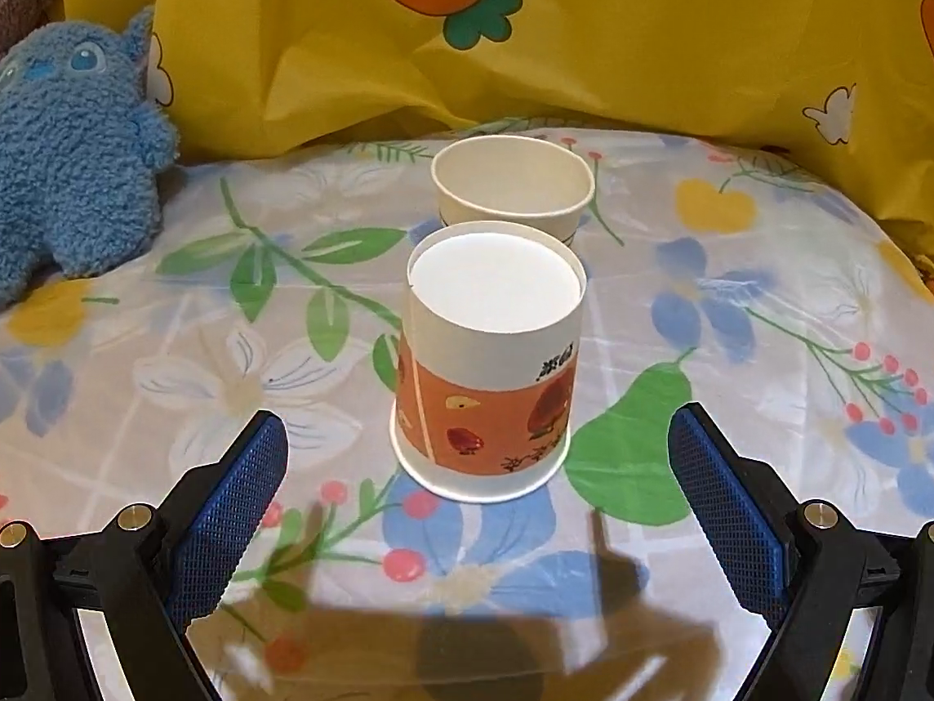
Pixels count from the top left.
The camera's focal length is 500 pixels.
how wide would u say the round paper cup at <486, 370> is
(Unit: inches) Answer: 2
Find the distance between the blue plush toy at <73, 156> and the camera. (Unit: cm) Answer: 22
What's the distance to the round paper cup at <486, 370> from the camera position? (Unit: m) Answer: 0.13
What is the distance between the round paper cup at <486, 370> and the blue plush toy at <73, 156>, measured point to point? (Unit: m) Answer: 0.28
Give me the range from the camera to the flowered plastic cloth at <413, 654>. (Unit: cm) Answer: 12
